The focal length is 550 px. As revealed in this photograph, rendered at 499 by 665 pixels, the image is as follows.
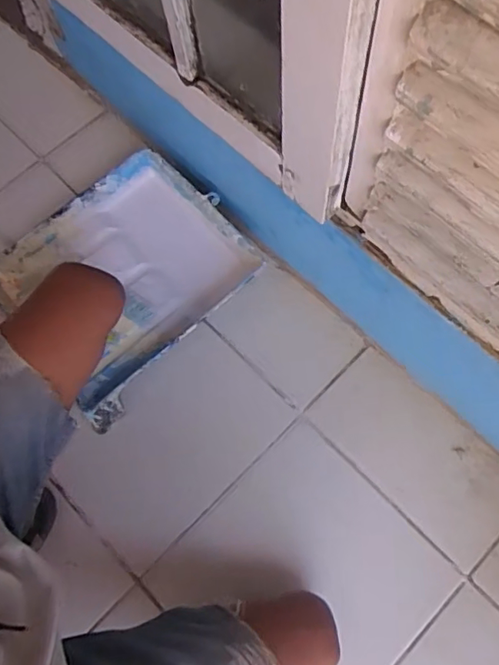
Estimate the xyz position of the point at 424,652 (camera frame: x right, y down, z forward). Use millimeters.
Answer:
(251, 457, 780)

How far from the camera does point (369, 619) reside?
72.4 centimetres

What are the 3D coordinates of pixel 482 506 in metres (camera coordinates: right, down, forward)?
(0.333, 0.247, 0.768)

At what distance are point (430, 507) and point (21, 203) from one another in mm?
843

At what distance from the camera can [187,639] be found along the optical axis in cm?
63.1

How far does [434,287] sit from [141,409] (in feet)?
1.633

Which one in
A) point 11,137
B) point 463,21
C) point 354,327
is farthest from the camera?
point 11,137

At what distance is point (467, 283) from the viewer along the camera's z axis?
530 mm

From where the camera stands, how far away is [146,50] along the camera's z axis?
644mm

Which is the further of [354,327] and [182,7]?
[354,327]

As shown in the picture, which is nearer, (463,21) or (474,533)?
(463,21)

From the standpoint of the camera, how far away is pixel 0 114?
1091mm

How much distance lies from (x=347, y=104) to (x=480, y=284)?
0.692ft

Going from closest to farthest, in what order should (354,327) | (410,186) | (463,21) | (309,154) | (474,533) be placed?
1. (463,21)
2. (410,186)
3. (309,154)
4. (474,533)
5. (354,327)

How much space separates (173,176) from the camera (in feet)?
3.016

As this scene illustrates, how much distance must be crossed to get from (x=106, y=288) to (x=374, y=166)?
0.365 meters

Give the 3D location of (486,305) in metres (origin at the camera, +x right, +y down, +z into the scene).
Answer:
(0.234, -0.027, 0.529)

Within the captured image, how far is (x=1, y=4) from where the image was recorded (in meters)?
1.181

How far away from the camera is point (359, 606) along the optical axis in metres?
0.729

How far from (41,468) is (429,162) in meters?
0.520

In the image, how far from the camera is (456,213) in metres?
0.461

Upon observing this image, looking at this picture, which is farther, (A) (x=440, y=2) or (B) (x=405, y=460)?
(B) (x=405, y=460)

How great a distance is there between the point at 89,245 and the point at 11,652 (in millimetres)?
606
